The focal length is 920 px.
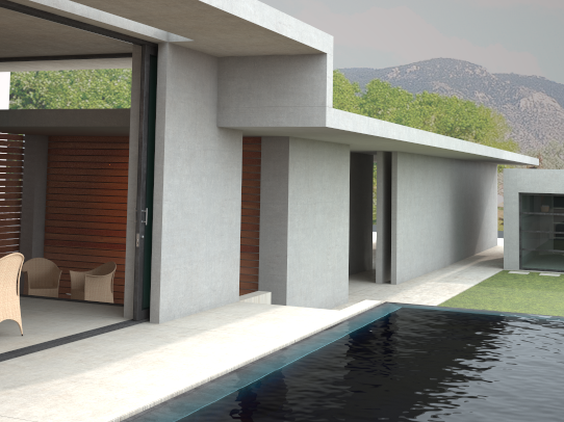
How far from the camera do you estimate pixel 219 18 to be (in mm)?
8920

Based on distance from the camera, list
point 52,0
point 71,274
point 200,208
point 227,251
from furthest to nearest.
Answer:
point 71,274 > point 227,251 > point 200,208 > point 52,0

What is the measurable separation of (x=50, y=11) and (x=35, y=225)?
827 centimetres

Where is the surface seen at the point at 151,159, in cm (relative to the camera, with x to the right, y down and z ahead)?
(-155, -60, 1083)

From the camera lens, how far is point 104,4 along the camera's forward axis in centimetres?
825

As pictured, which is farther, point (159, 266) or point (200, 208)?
point (200, 208)

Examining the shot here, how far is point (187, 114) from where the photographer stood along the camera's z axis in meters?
11.2

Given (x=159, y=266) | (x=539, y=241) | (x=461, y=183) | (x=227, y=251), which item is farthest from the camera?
(x=461, y=183)

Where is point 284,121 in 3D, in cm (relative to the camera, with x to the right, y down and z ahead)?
(3, -114, 1164)

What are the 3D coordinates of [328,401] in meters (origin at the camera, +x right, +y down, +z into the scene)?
(0.35, 1.46, 7.44)

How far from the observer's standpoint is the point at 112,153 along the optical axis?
16.1 metres

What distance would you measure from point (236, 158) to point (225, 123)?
2.72 ft

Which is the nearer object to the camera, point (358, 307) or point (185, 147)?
point (185, 147)

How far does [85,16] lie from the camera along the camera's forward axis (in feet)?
29.4

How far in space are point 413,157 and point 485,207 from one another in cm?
1119

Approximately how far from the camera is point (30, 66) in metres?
13.3

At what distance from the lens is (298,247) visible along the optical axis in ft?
49.4

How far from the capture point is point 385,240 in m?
21.6

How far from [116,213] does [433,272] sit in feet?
35.6

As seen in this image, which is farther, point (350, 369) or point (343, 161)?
point (343, 161)

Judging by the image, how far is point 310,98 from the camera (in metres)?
11.5

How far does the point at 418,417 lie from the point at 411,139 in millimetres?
9181

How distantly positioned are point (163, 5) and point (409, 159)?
1456cm
